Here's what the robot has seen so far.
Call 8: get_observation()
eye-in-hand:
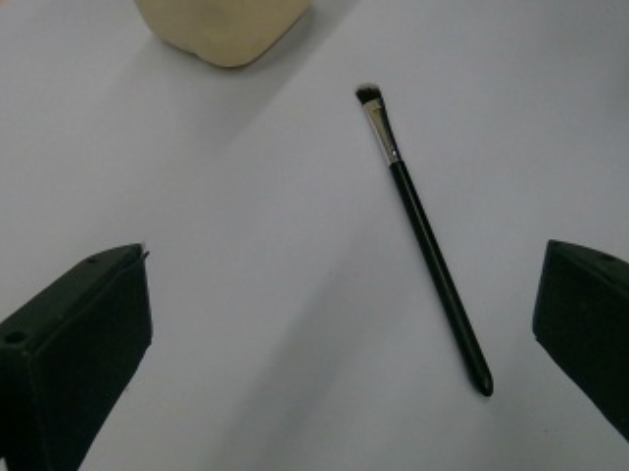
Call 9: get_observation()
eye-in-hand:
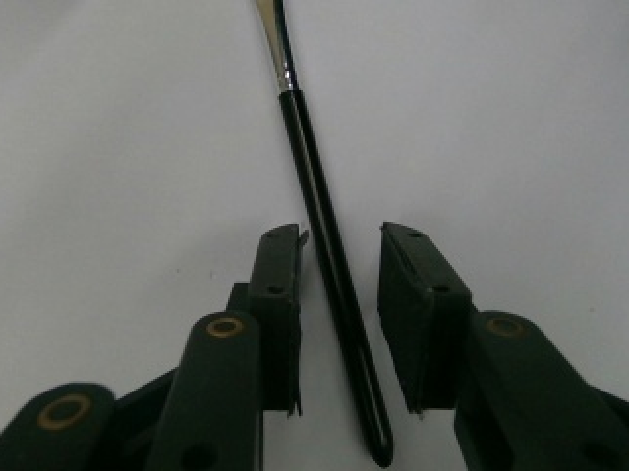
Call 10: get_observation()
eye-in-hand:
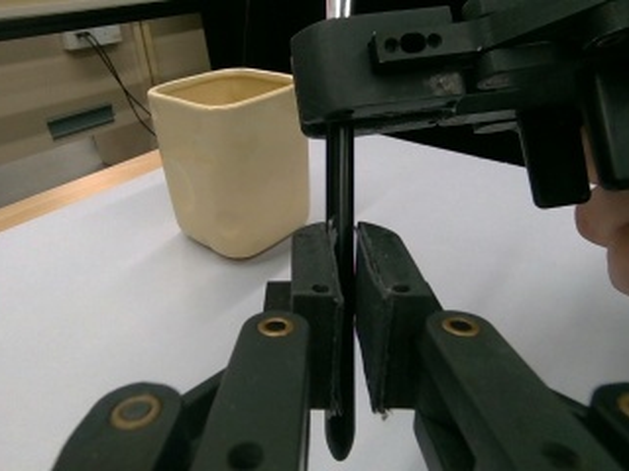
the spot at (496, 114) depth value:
13.7 cm
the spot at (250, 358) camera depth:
6.2 cm
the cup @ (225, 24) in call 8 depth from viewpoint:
20.1 cm
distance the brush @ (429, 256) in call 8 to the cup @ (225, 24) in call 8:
14.4 cm
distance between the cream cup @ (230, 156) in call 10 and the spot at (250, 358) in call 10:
19.5 cm
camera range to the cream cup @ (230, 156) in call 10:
24.2 cm
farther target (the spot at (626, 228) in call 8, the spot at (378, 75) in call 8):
the spot at (378, 75) in call 8
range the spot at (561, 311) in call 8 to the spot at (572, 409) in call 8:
8.8 cm
